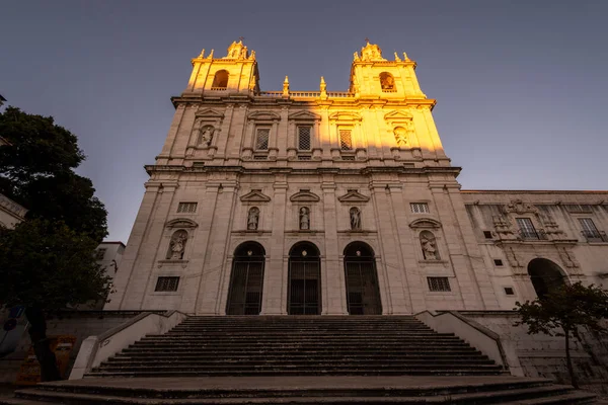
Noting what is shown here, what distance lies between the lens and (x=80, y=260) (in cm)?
1208

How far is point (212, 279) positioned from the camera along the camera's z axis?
54.2 ft

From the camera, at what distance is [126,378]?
812 centimetres

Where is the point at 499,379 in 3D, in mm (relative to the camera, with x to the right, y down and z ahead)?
(5128, 4649, 7379)

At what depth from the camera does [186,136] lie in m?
23.0

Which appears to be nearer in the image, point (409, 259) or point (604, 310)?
point (604, 310)

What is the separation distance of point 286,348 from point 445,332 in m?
6.87

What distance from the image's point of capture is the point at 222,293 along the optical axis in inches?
643

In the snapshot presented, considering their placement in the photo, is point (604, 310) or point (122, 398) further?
point (604, 310)

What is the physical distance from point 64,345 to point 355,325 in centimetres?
1311

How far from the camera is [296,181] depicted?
2100 cm

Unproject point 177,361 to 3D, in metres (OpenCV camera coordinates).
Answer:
(-4.10, 5.18, 9.12)

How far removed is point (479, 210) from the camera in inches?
797

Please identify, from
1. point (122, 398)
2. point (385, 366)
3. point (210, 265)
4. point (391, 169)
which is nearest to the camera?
point (122, 398)

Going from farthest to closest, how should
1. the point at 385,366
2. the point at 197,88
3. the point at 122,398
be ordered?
the point at 197,88 → the point at 385,366 → the point at 122,398

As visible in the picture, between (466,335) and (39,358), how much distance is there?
54.8ft

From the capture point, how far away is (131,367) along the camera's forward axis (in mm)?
8773

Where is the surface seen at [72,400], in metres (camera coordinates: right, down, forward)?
(-4.79, 4.10, 5.80)

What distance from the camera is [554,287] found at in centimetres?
1789

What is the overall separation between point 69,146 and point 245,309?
1647cm

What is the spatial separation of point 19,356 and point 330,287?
605 inches

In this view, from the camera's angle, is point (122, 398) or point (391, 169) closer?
point (122, 398)

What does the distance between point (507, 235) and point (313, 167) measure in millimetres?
14156
